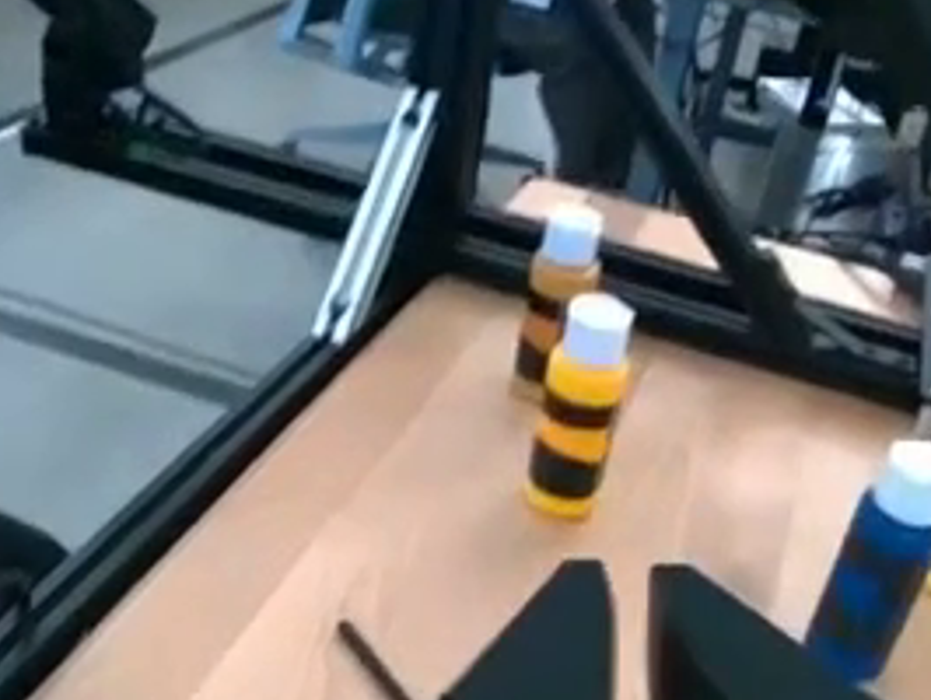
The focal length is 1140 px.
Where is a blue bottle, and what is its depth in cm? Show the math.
Position in the image: (897, 530)
Edges: (845, 540), (925, 576)
Size in the image = √((925 − 845)² + (576 − 540)²) = 88 px
Actual size ≈ 3.2 cm
Distance = focal length × actual size / size in the image = 1140 × 3.2 / 88 = 41.5 cm
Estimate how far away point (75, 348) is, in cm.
203.6
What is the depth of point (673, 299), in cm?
67.8
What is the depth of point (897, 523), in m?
0.415
